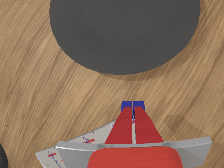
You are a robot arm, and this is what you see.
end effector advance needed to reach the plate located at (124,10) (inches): 4.3
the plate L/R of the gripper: left
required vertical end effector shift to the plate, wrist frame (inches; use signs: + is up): 3.4
